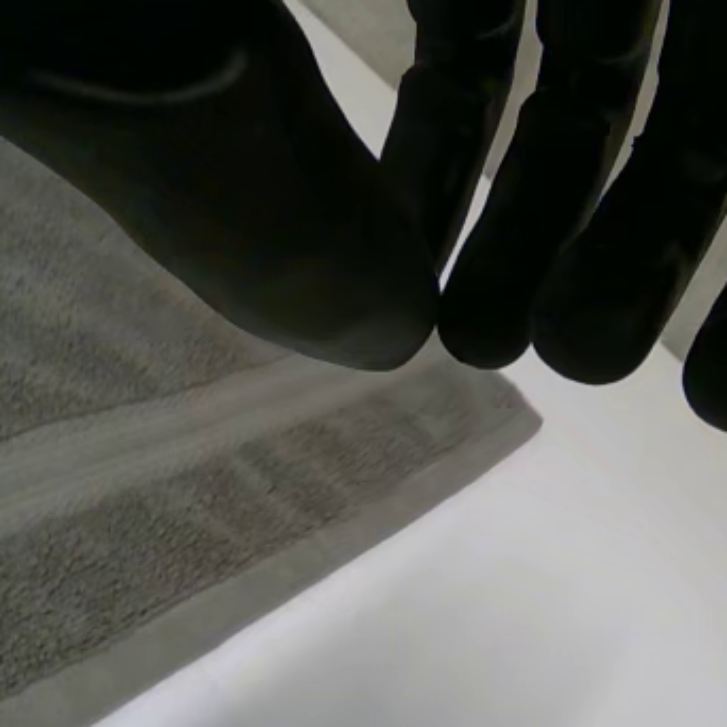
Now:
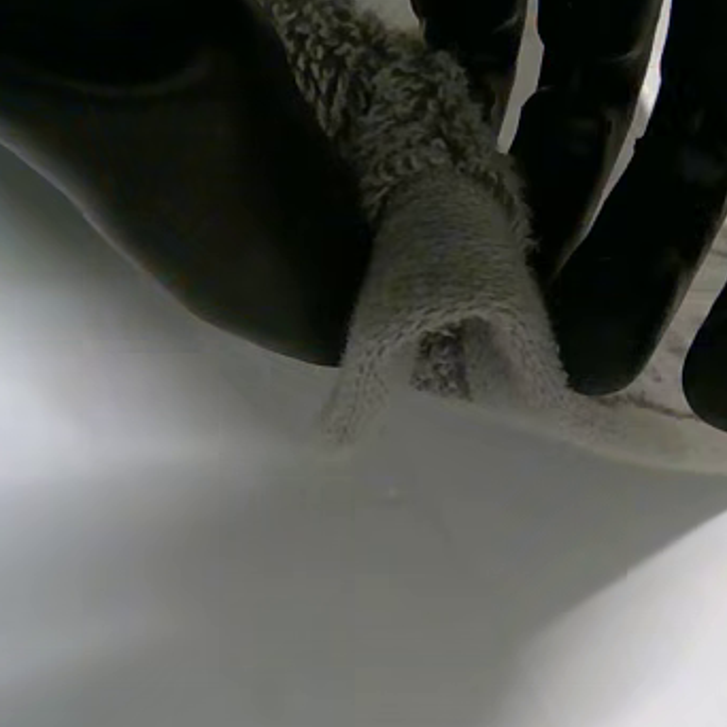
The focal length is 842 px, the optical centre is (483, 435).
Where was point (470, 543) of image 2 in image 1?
[181, 621]
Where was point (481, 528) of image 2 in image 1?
[189, 608]
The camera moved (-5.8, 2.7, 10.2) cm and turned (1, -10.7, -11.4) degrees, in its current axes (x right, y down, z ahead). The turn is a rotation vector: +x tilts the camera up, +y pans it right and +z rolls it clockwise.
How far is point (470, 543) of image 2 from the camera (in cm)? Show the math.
Match in image 1: (181, 621)
Lens distortion: small
With the camera's turn undone = (181, 621) rotated by (-1, 10.7, 11.4) degrees = (317, 581)
Disparity in x = 317 - 470 = -153 px
Pixels from centre = 317 - 483 = -166 px
Depth = (focal length · move right - pixels from centre · move ahead) / disparity = (842 · (-5.8) - (-166) · 10.2) / (-153) = (-4883.6 - (-1693.2)) / (-153) = -3190.4 / (-153) = 20.9 cm
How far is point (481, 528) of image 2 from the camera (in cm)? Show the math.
Match in image 1: (189, 608)
Lens distortion: small
With the camera's turn undone = (189, 608) rotated by (-1, 10.7, 11.4) degrees = (327, 571)
Disparity in x = 327 - 481 = -154 px
Pixels from centre = 327 - 483 = -156 px
Depth = (focal length · move right - pixels from centre · move ahead) / disparity = (842 · (-5.8) - (-156) · 10.2) / (-154) = (-4883.6 - (-1591.2)) / (-154) = -3292.4 / (-154) = 21.4 cm
